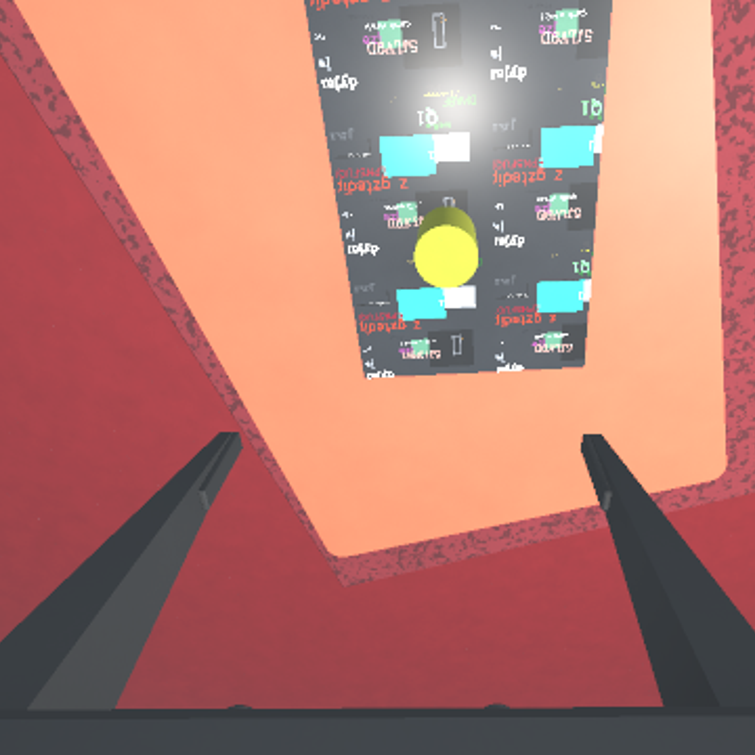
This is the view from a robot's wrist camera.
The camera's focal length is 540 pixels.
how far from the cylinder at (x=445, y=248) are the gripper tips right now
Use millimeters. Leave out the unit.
172
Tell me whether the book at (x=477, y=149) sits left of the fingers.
No.
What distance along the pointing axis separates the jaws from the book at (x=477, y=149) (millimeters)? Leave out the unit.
217
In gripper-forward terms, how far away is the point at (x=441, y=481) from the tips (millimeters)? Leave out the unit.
247
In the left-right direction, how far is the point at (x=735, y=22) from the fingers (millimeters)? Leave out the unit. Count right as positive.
+177
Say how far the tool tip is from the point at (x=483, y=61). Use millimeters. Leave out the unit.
240
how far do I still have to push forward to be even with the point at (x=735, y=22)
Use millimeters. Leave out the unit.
240
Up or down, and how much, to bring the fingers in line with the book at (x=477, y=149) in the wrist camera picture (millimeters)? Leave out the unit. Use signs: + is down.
-55
